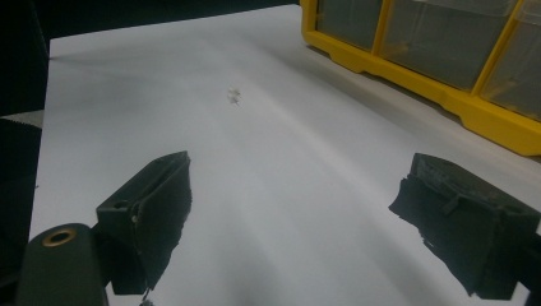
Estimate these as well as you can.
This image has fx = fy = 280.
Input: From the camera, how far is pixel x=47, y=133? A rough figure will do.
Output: 27 cm
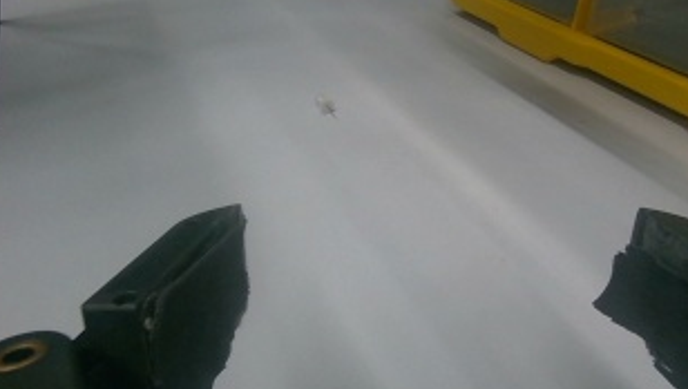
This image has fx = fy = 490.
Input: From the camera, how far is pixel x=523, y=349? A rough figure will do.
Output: 16 cm
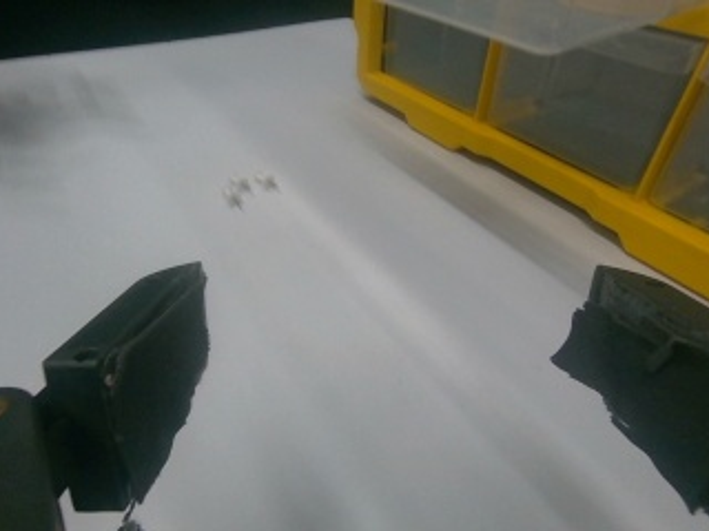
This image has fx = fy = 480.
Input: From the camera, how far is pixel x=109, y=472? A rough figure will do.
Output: 7 cm
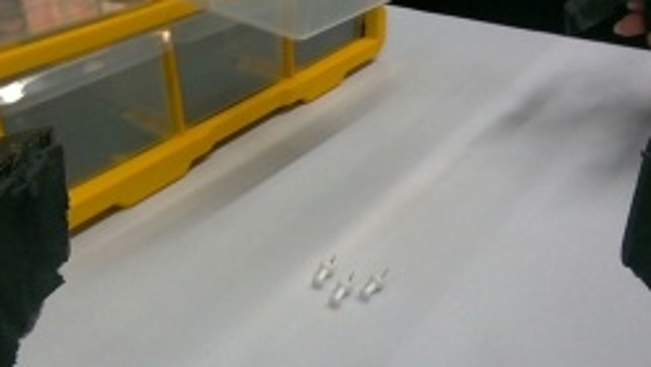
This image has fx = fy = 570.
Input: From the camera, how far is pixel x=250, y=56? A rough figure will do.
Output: 43 cm
